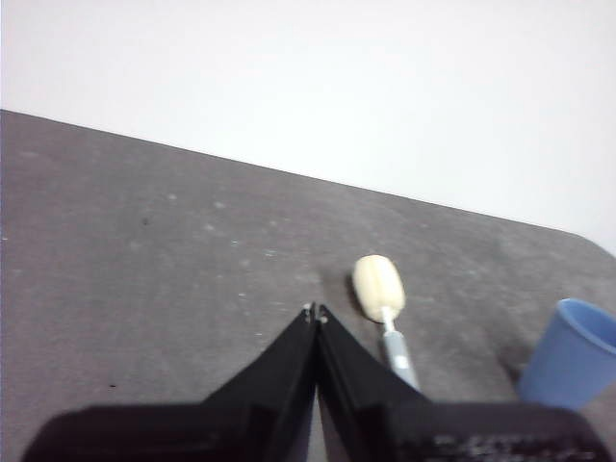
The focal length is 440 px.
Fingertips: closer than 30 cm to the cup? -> No.
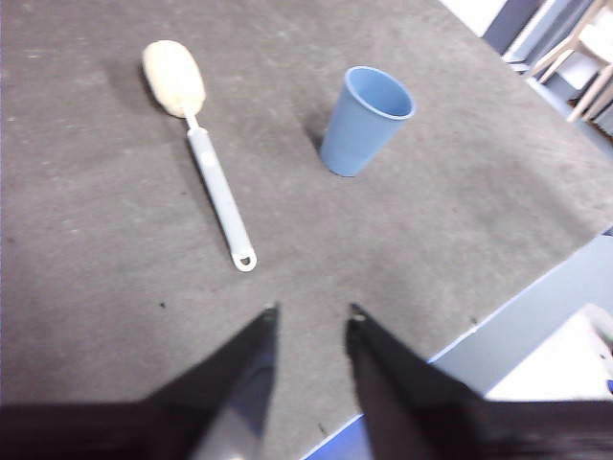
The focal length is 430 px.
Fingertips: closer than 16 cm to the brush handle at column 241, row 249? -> No.
